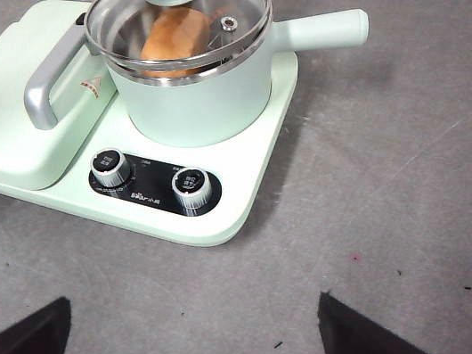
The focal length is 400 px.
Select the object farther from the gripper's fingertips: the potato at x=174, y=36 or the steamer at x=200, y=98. The potato.
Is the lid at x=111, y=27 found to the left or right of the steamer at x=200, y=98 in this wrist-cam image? Left.
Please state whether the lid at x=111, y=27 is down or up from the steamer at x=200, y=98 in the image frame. Up.
